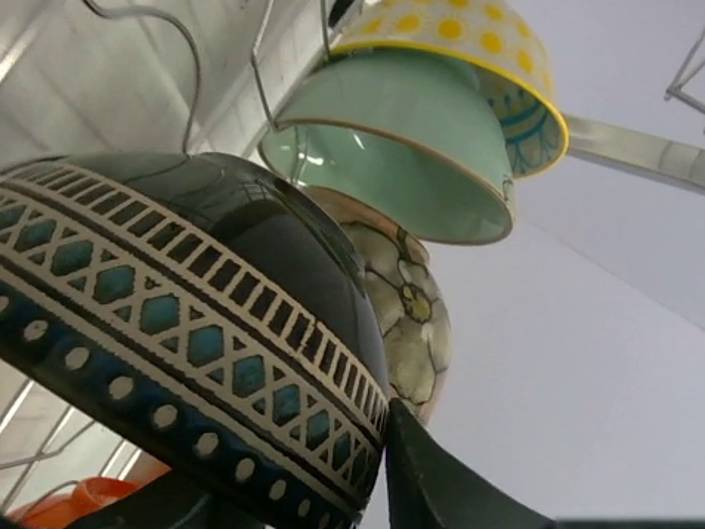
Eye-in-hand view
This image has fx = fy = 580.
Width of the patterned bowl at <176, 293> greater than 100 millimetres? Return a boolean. False
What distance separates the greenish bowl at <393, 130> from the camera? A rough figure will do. Approx. 205 millimetres.
